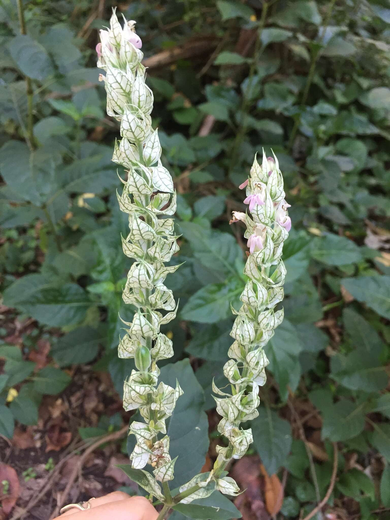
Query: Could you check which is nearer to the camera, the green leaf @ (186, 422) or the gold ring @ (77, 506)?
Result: gold ring
